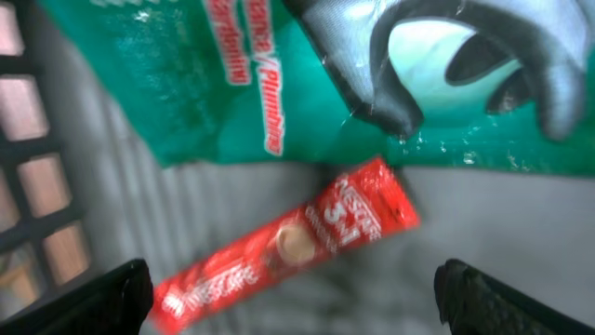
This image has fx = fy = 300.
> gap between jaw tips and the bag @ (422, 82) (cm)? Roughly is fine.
About 8 centimeters.
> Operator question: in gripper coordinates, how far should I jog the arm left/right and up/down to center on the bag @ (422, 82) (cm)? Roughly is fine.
4 centimeters to the right, 5 centimeters up.
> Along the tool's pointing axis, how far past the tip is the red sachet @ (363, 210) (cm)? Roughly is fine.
About 3 centimeters.
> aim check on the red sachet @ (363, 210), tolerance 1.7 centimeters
Nope.
